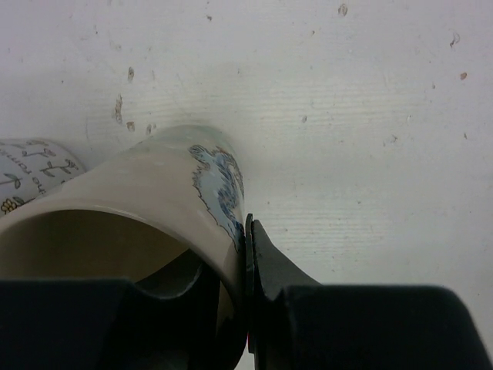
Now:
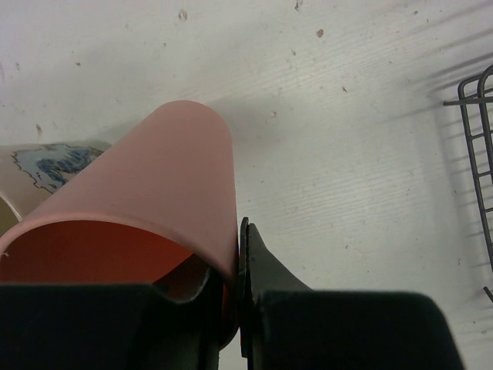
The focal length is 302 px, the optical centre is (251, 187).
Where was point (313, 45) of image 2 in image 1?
[453, 84]
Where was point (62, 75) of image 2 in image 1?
[183, 22]
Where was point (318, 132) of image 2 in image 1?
[428, 169]
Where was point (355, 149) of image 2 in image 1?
[455, 195]
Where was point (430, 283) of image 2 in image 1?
hidden
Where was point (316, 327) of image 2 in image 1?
on the gripper
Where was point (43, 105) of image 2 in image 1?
[145, 48]
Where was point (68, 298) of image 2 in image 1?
on the gripper
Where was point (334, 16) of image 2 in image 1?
[481, 64]
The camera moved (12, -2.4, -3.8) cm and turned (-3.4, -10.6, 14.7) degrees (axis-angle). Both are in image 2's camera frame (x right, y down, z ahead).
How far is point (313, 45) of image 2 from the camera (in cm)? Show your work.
In image 1: (453, 84)
Lens distortion: small
With the camera's turn undone = (453, 84) rotated by (3.4, 10.6, -14.7) degrees = (510, -19)
Disparity in x = 510 - 313 = 197 px
Pixels from centre = 510 - 251 = 259 px
Depth = (focal length * move right - pixels from centre * move ahead) / disparity = (302 * 12 - 259 * (-3.8)) / 197 = (3624 - (-984.2)) / 197 = 4608.2 / 197 = 23.4 cm
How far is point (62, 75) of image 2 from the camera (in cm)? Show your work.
In image 1: (183, 22)
Lens distortion: small
With the camera's turn undone = (183, 22) rotated by (3.4, 10.6, -14.7) degrees = (197, 21)
Disparity in x = 197 - 62 = 135 px
Pixels from centre = 197 - 251 = -54 px
Depth = (focal length * move right - pixels from centre * move ahead) / disparity = (302 * 12 - (-54) * (-3.8)) / 135 = (3624 - 205.2) / 135 = 3418.8 / 135 = 25.3 cm
